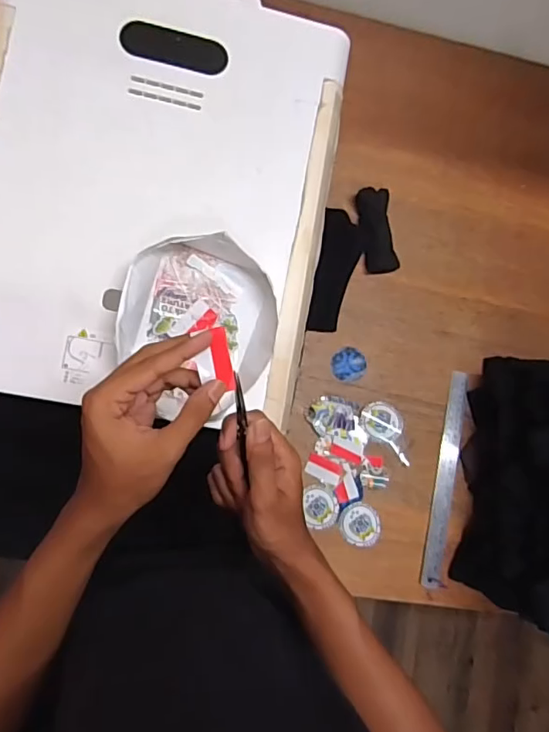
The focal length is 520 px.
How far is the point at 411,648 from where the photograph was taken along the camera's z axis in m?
1.514

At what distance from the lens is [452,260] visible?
2.732ft

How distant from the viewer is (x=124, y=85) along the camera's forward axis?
0.603 m

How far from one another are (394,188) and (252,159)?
0.315 m

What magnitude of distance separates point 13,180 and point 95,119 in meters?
0.114

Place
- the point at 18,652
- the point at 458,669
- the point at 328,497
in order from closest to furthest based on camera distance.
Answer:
the point at 18,652 < the point at 328,497 < the point at 458,669

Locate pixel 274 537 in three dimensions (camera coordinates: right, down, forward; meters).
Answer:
(0.000, 0.135, 0.397)

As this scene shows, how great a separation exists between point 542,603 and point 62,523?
23.24 inches

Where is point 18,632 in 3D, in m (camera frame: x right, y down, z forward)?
(-0.181, 0.189, 0.345)

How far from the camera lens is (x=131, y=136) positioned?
0.597m

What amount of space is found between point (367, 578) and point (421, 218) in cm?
55.7

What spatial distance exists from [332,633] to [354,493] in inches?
13.81

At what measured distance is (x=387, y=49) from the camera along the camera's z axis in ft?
2.923

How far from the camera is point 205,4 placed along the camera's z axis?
63.1 cm

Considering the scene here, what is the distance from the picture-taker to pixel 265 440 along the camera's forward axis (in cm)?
39.7

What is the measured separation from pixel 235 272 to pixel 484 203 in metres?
0.486

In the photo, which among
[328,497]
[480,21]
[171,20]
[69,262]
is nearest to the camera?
[69,262]

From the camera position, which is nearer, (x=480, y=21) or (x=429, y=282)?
(x=429, y=282)

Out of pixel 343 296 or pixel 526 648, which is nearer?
pixel 343 296

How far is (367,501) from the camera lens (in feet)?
2.482

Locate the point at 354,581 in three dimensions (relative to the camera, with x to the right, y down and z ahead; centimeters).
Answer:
(11.5, 31.6, 73.5)

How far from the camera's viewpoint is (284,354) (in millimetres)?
597

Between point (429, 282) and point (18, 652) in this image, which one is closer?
point (18, 652)
